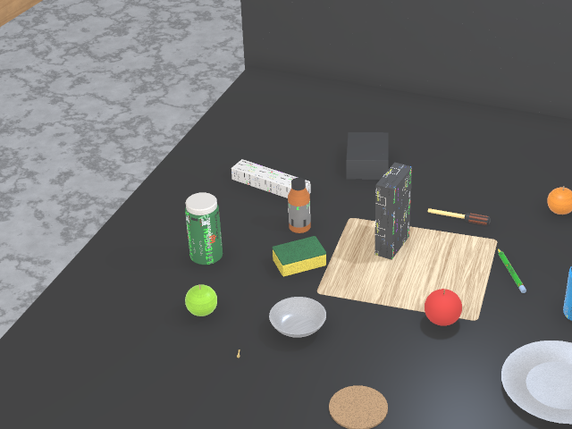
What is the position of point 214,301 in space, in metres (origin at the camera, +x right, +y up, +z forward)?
(-0.140, -0.169, 2.077)

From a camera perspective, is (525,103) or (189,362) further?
(525,103)

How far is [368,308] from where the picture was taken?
210.1cm

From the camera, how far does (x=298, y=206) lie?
2268 millimetres

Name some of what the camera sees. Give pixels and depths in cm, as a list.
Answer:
- jar (204,228): 216.8 cm
- coaster (358,407): 188.0 cm

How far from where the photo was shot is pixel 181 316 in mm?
2100

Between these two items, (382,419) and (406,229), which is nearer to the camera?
(382,419)

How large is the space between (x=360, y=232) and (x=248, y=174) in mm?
314

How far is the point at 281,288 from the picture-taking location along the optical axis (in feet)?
7.090

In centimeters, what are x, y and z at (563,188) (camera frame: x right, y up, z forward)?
(59.9, 5.7, 230.4)

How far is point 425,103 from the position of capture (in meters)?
2.743

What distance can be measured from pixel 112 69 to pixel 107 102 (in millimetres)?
268

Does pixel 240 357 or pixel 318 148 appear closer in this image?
pixel 240 357

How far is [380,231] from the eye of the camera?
2.194 metres

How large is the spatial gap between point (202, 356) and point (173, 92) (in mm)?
2253

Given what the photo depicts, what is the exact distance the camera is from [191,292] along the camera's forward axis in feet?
6.808

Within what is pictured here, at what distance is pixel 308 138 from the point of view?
2.622m

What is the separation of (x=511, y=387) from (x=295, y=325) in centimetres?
42.7
